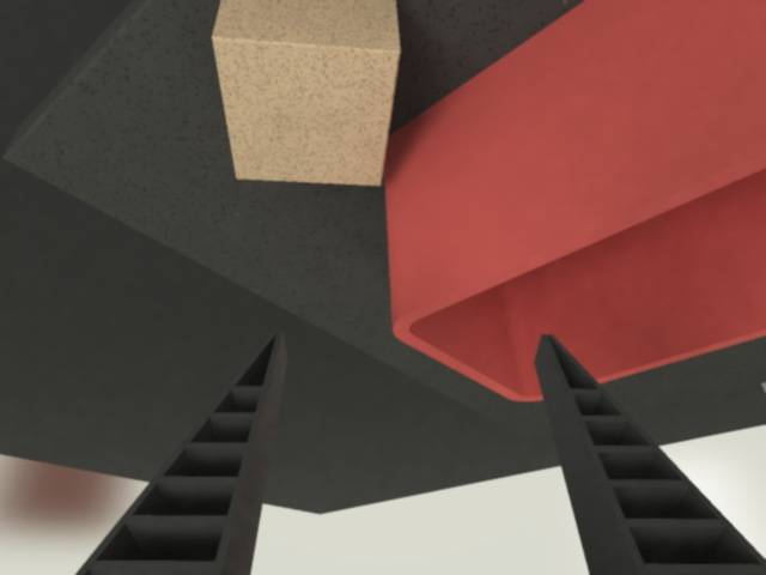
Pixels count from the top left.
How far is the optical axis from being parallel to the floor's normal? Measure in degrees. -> roughly 57°
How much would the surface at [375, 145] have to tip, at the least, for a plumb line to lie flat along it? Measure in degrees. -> roughly 90°
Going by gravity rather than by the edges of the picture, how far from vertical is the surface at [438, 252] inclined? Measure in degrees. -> roughly 0°
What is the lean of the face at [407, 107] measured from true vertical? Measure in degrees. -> roughly 90°
